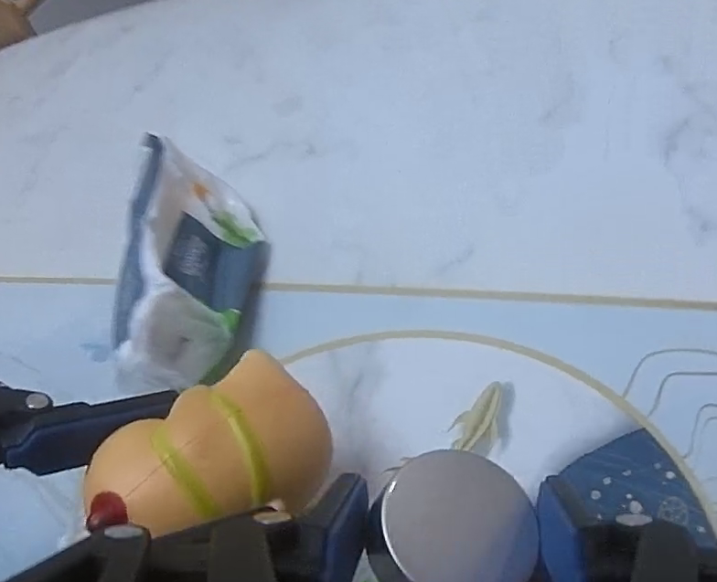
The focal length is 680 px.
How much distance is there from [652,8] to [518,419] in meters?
0.276

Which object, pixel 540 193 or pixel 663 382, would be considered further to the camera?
pixel 540 193

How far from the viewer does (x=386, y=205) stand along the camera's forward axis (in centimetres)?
32.3

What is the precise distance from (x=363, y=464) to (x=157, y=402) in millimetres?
87

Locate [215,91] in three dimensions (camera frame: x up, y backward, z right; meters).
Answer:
(0.133, -0.437, -0.098)

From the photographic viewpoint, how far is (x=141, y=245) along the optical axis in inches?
10.38

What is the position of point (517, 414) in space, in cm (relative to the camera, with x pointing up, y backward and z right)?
(-4.5, -24.0, 5.7)

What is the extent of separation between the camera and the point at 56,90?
54.0 centimetres

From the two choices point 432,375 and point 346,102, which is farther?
point 346,102

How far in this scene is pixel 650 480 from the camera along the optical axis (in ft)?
0.686

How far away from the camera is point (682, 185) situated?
0.907ft

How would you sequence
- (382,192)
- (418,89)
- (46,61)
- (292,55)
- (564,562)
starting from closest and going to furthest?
1. (564,562)
2. (382,192)
3. (418,89)
4. (292,55)
5. (46,61)

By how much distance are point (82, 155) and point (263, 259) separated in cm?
21.2

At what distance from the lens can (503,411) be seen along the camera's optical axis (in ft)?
0.795

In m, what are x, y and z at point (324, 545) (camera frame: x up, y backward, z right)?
(-0.040, -0.102, -0.006)

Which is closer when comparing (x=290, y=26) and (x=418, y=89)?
(x=418, y=89)

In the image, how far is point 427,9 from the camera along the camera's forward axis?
42.0cm

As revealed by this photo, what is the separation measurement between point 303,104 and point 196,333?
183 mm

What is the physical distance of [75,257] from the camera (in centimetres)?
38.4

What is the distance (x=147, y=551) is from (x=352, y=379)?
186 millimetres

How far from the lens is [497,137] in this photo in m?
0.329

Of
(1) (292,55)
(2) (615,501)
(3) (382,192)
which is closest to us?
(2) (615,501)

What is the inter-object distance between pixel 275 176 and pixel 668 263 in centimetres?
20.6
